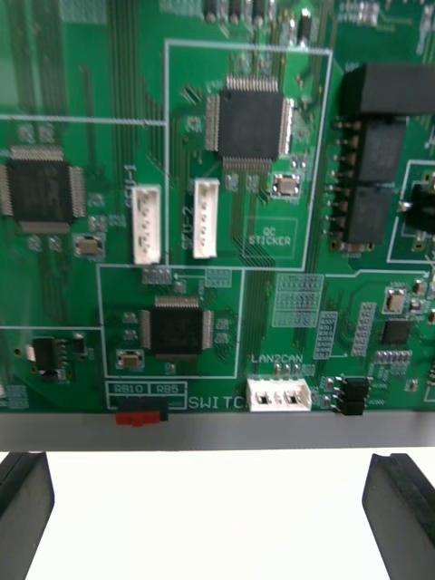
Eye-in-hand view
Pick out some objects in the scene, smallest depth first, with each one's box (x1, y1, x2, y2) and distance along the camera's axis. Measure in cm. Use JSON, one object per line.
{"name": "black microchip", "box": [341, 63, 435, 117], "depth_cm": 4.9}
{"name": "black microchip", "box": [204, 0, 218, 20], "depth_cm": 5.1}
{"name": "black microchip", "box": [228, 0, 242, 19], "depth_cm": 5.1}
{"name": "black microchip", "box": [252, 0, 266, 19], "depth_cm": 5.1}
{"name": "black microchip", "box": [297, 8, 312, 43], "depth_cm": 5.2}
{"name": "black microchip", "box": [355, 120, 406, 182], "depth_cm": 5.4}
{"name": "black microchip", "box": [218, 90, 284, 160], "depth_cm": 5.6}
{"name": "black microchip", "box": [6, 160, 74, 225], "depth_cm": 5.8}
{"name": "white connector", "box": [131, 185, 161, 265], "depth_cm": 5.8}
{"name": "white connector", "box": [193, 179, 219, 259], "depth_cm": 5.8}
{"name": "black microchip", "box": [343, 187, 392, 244], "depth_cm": 5.9}
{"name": "green circuit board", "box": [0, 0, 435, 415], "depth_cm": 5.9}
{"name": "black microchip", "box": [150, 306, 203, 355], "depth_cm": 6.8}
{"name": "black microchip", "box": [72, 335, 86, 355], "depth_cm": 6.8}
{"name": "black microchip", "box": [32, 337, 58, 374], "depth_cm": 6.8}
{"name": "black microchip", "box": [382, 320, 411, 345], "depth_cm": 7.1}
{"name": "white connector", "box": [246, 379, 312, 412], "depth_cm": 7.3}
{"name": "black microchip", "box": [342, 377, 370, 401], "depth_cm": 7.3}
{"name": "black microchip", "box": [338, 400, 365, 416], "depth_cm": 7.4}

